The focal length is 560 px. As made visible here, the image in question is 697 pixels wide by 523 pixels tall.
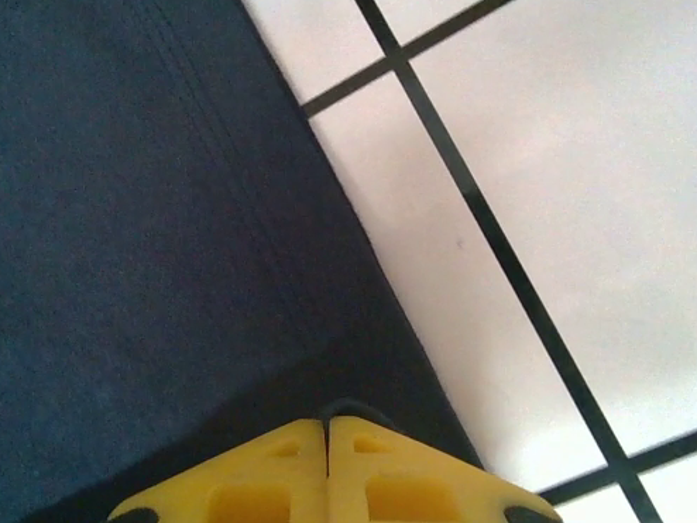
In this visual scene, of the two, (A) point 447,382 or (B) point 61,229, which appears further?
(B) point 61,229

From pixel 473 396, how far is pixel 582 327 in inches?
1.06

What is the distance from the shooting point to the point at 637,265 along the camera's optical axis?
0.117m

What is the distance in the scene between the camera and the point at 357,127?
0.130 meters

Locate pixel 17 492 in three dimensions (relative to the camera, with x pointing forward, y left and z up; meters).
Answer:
(0.143, 0.088, -0.061)

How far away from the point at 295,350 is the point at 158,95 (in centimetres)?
7.4

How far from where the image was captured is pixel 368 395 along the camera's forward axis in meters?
0.126

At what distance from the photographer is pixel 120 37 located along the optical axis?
14.3 cm

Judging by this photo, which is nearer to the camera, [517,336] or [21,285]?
[517,336]

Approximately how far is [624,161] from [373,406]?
7.5cm

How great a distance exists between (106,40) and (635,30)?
128mm

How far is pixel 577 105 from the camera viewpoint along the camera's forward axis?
0.121 metres

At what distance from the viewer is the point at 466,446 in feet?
0.399

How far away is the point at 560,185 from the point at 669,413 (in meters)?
0.050

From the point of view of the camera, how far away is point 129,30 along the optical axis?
142mm

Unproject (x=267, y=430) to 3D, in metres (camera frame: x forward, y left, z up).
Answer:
(0.131, 0.019, -0.040)

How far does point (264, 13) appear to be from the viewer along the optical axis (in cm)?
13.6

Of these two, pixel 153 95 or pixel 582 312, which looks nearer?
pixel 582 312

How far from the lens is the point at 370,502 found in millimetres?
71

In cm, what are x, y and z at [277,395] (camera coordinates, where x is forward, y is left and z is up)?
(13.1, 1.7, -3.1)

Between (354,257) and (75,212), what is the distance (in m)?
0.077
